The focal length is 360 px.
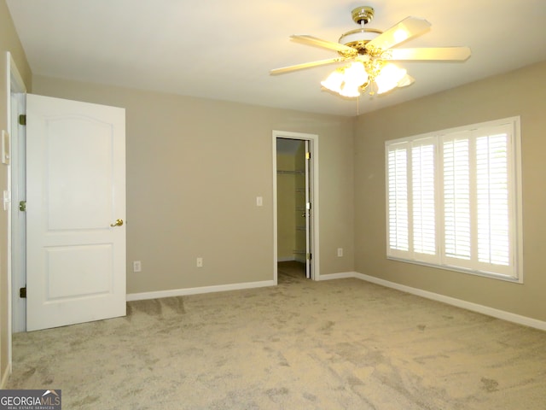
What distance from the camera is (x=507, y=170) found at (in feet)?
11.2

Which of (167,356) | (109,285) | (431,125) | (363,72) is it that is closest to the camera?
(363,72)

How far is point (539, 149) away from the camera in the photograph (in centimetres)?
321

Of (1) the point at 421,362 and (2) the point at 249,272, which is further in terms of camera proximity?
(2) the point at 249,272

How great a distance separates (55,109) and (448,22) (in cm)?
330

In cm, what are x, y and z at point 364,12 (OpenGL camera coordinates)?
(60, 125, -236)

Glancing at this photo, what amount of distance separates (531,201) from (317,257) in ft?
8.77

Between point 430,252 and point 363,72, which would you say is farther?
point 430,252

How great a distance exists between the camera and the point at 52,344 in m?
2.85

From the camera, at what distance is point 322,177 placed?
17.2ft

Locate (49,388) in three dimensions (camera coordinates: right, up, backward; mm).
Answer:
(-1356, -1108, -2186)

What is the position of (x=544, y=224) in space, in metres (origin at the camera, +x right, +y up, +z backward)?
(2.40, -0.17, -3.20)

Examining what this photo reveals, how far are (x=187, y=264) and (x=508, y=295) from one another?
341 centimetres

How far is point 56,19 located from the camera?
2525mm

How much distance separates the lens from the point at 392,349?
274 cm

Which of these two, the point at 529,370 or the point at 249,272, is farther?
the point at 249,272

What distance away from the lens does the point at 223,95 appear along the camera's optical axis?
14.1ft

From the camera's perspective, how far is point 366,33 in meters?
2.18

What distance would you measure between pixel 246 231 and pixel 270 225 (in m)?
0.35

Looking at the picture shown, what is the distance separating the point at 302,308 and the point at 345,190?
223cm

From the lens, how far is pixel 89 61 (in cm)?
329

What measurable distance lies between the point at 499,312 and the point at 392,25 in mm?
2844

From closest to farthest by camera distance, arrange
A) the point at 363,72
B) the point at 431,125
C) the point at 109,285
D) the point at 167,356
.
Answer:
the point at 363,72
the point at 167,356
the point at 109,285
the point at 431,125
